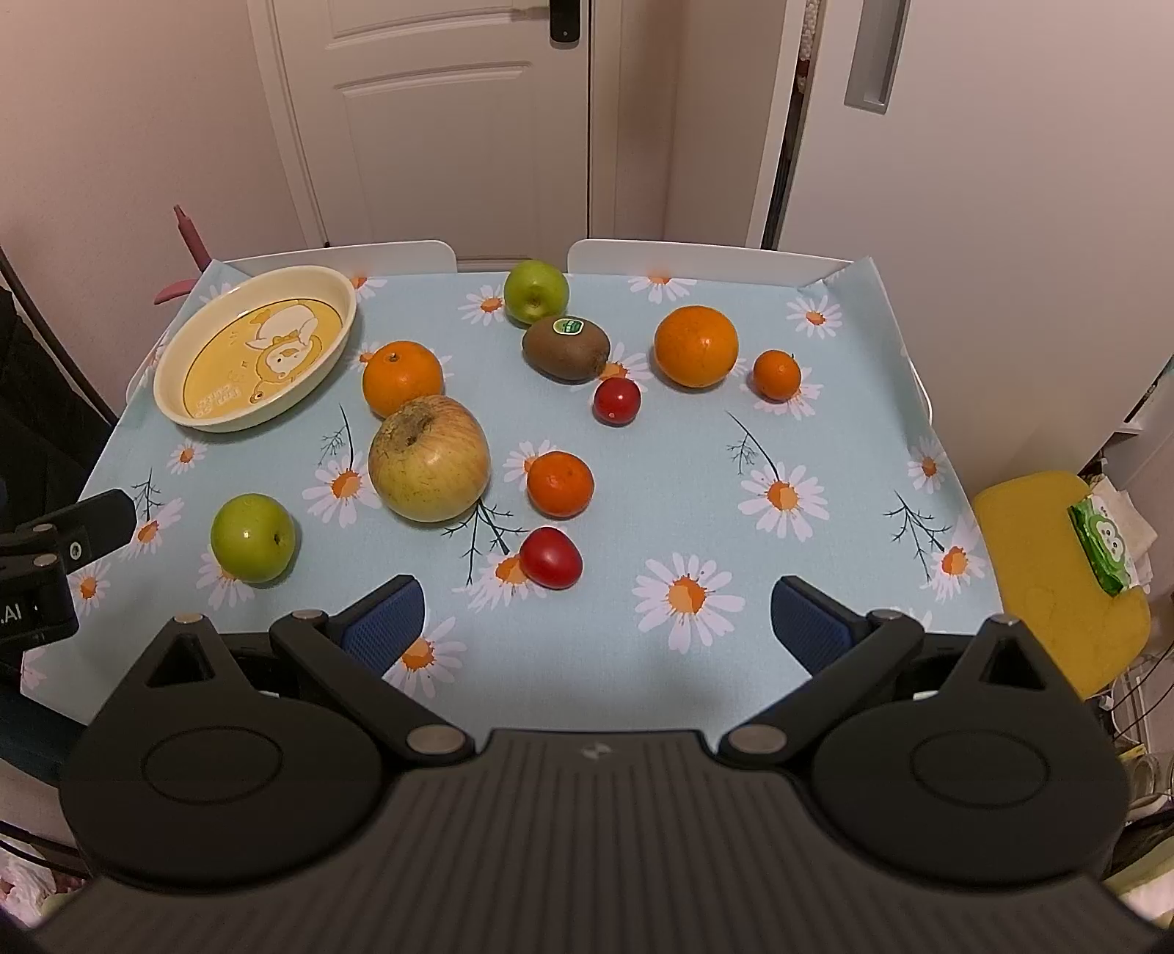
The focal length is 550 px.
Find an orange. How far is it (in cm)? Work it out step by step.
Location: (695, 346)
Edge pixels: (654, 346), (737, 346)
Size in the image = 737 - 654 = 83 px
True size: about 5.9 cm
Distance = focal length * true size / size in the image = 550 * 5.9 / 83 = 39.1 cm
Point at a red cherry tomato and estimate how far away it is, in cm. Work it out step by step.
Location: (548, 555)
Edge pixels: (527, 536), (573, 582)
Size in the image = sqrt((573 - 527)^2 + (582 - 536)^2) = 65 px
True size: about 3.5 cm
Distance = focal length * true size / size in the image = 550 * 3.5 / 65 = 29.6 cm
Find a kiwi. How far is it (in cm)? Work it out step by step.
Location: (569, 349)
Edge pixels: (526, 330), (605, 363)
Size in the image = sqrt((605 - 526)^2 + (363 - 330)^2) = 86 px
True size: about 6.3 cm
Distance = focal length * true size / size in the image = 550 * 6.3 / 86 = 40.3 cm
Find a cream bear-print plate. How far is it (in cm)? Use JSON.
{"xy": [263, 343], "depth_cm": 42.4}
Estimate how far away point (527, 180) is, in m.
1.25
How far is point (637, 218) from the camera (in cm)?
133.5
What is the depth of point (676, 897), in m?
0.03
